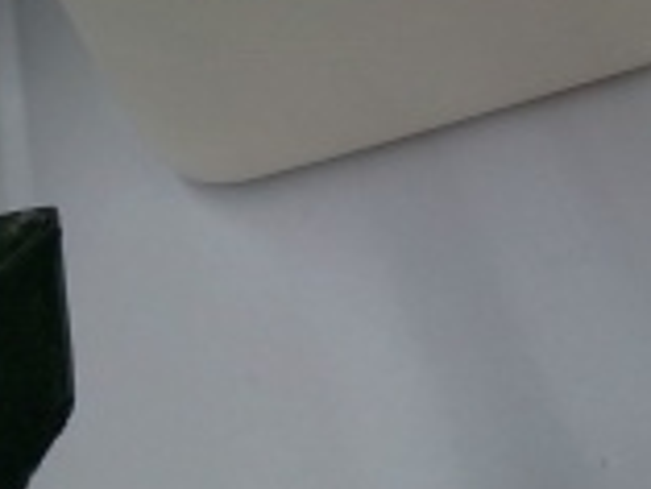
Depth reading at pixel column 167, row 399? Use millimetres. -> 276 mm
What is the depth value of pixel column 366, row 122? Use millimetres. -> 291 mm
Report the depth value at pixel column 395, row 412. Use millimetres. -> 265 mm
Is distance camera to pixel column 648, row 375 smaller than 600 mm? Reply YES or NO. -> YES
how far away is pixel column 337, row 375 from pixel column 648, row 375
Use millimetres. -> 92 mm
